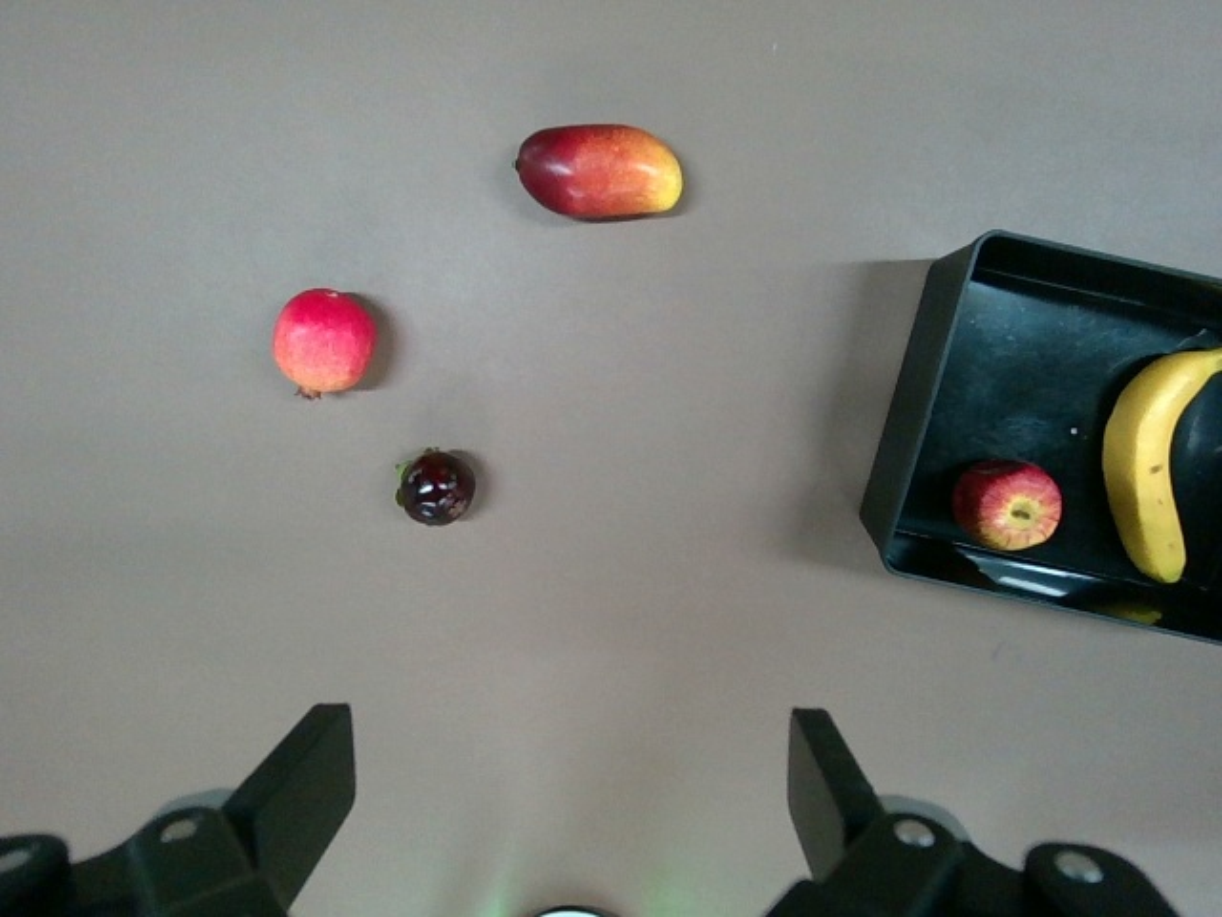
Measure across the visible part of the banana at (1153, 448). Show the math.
Real size ≈ 16.7 cm
Opposite edges: (1132, 563), (1171, 354)
Size in the image = √((1171 − 1132)² + (563 − 354)²) = 213 px
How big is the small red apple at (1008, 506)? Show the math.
Real size ≈ 6.7 cm
Opposite edges: (1008, 461), (1008, 549)
Size in the image = 549 − 461 = 88 px
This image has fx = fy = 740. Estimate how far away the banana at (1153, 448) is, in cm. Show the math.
Distance from the camera = focal length × real size / size in the image = 740 × 16.7 / 213 = 58.0 cm
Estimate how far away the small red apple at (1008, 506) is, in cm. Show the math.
Distance from the camera = focal length × real size / size in the image = 740 × 6.7 / 88 = 56.3 cm
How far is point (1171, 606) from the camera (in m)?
0.593
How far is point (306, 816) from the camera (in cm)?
12.8
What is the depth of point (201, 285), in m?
0.611
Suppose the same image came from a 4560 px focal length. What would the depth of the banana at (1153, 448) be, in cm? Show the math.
Distance from the camera = focal length × real size / size in the image = 4560 × 16.7 / 213 = 357.5 cm
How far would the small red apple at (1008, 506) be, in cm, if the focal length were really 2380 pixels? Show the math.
Distance from the camera = focal length × real size / size in the image = 2380 × 6.7 / 88 = 181.2 cm
